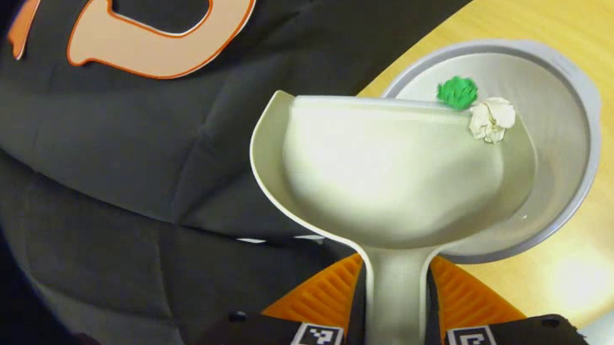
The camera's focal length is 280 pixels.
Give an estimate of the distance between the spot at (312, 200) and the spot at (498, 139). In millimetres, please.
About 129 mm apart.
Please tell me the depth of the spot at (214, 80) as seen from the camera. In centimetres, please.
Around 34 cm.
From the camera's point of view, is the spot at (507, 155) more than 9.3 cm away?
Yes
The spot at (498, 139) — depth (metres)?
That's 0.14 m.
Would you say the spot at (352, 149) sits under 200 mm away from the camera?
Yes
